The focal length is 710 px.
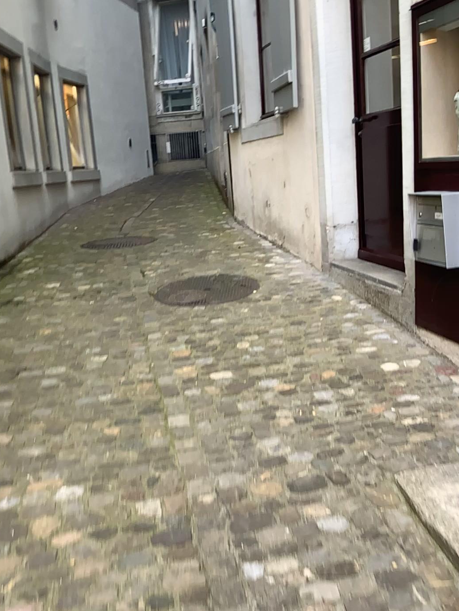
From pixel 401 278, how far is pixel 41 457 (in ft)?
6.91

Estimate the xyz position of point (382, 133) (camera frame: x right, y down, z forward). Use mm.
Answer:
(953, -1077, 4496)

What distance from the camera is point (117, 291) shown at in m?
4.90

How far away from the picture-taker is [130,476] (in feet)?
8.26

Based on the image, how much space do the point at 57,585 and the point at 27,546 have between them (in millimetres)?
239

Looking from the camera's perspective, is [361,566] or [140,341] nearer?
[361,566]

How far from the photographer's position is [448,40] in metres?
3.25

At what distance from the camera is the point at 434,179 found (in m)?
3.22

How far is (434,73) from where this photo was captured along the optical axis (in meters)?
3.30

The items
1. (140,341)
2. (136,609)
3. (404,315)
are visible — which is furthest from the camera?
(140,341)

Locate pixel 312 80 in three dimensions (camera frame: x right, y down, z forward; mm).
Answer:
(552, -1501, 4805)

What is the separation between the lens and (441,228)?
3.14 metres

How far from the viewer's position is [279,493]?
2.34m

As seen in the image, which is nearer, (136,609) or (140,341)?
(136,609)

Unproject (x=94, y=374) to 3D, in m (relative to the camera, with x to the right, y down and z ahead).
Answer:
(-0.67, 0.34, 3.48)

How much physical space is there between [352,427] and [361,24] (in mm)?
2999

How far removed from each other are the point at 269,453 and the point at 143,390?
0.86 meters

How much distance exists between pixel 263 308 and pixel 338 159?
3.81ft

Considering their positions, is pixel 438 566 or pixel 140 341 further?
pixel 140 341

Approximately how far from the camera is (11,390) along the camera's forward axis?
336 cm

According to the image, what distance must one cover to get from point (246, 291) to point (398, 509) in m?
2.58

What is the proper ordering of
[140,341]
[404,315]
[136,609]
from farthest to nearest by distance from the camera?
[140,341]
[404,315]
[136,609]

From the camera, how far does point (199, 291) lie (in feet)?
15.4
